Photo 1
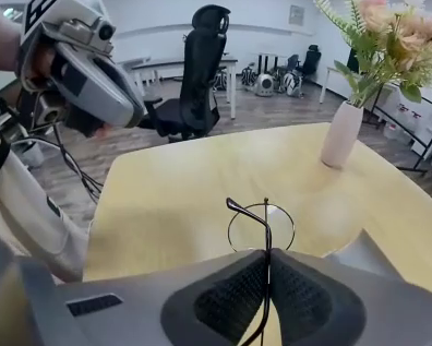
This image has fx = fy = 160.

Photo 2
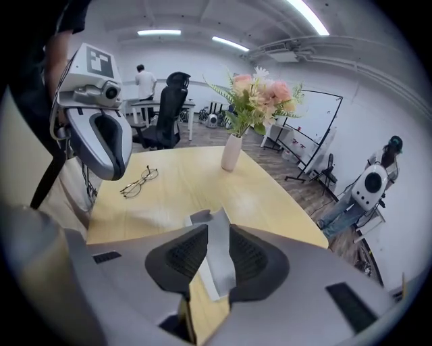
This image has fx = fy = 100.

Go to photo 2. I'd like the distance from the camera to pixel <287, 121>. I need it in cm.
approx. 205.7 cm
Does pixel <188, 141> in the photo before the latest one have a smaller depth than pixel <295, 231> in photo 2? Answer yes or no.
no
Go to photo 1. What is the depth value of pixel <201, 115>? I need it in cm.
approx. 114.1 cm
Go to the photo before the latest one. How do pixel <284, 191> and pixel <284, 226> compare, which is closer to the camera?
pixel <284, 226>
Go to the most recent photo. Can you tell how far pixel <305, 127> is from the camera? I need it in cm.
approx. 154.4 cm
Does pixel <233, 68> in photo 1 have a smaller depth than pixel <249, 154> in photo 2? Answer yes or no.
yes
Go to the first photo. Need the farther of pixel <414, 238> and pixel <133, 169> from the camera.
pixel <133, 169>
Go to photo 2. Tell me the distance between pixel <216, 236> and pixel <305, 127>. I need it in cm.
approx. 241.4 cm
